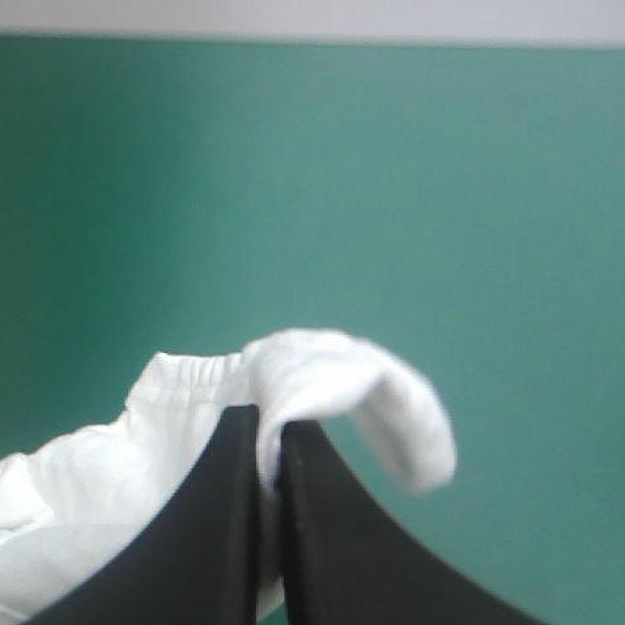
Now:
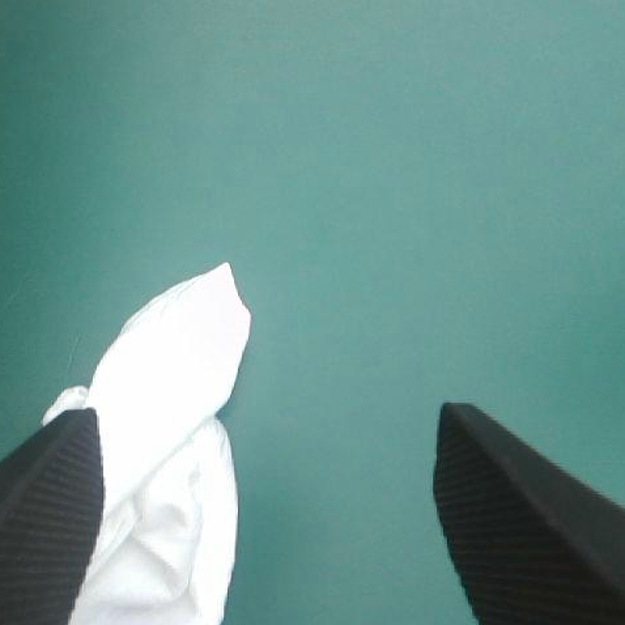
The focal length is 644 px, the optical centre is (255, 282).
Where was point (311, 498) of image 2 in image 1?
[393, 489]
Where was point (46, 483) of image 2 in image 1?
on the gripper
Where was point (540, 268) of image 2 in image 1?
[554, 327]
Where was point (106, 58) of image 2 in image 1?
[238, 196]
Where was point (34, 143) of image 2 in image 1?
[193, 251]
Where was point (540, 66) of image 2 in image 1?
[543, 189]
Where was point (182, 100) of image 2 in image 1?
[289, 220]
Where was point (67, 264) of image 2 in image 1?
[215, 329]
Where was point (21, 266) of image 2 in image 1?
[186, 330]
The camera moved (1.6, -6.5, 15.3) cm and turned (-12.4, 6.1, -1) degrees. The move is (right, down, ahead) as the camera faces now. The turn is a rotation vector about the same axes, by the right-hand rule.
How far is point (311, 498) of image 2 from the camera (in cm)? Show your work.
Same point in image 1: (393, 489)
Lens distortion: small
Corrected for the turn = (393, 489) rotated by (12.4, -6.1, 1) degrees = (316, 343)
Parallax in y = 343 − 498 = -155 px
Pixels from centre = 343 − 282 = 61 px
Depth = (focal length × move down − pixels from centre × move ahead) / parallax = (644 × (-6.5) − 61 × 15.3) / (-155) = (-4186 − 933.3) / (-155) = -5119.3 / (-155) = 33.0 cm
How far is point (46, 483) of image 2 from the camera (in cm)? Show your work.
Same point in image 1: it moves with the camera, so can't triangulate
Estimated depth ≈ 9.5 cm
